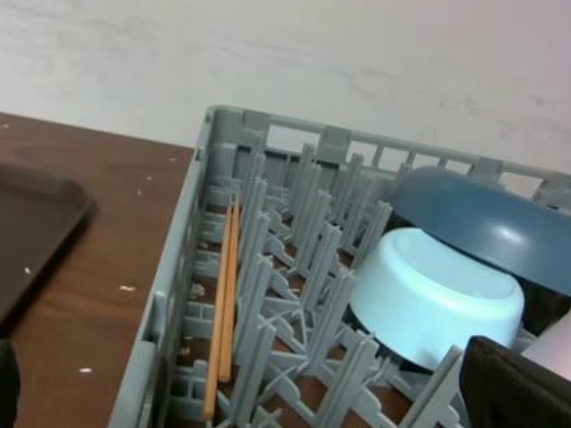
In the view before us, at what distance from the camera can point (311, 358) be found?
0.986ft

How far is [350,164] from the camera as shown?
0.482 metres

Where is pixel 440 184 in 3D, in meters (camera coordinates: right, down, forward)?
(0.120, -0.023, 0.350)

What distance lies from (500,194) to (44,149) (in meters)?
0.486

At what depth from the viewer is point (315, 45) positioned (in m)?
0.551

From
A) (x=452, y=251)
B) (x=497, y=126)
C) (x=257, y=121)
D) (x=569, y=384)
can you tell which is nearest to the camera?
(x=569, y=384)

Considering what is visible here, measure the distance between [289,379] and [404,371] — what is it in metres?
0.081

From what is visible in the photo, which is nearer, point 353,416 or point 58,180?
point 353,416

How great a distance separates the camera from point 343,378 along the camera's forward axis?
240 millimetres

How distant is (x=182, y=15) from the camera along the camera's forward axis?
52.1 cm

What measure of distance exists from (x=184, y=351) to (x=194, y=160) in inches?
5.76

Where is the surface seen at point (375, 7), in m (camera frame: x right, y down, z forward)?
(0.108, -0.252, 0.537)

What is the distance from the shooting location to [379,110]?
598 millimetres

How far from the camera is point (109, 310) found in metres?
0.311

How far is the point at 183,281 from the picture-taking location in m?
0.268

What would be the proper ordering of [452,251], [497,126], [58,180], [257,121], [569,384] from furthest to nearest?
[497,126] > [257,121] > [58,180] > [452,251] > [569,384]

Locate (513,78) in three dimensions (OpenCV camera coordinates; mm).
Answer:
(295, -176, 590)

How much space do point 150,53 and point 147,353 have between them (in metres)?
0.470

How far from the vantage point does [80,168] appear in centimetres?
47.6

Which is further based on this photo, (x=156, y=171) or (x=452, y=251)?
(x=156, y=171)

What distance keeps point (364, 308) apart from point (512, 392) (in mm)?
221

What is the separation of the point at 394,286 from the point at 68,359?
0.217 m

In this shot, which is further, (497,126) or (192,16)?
(497,126)
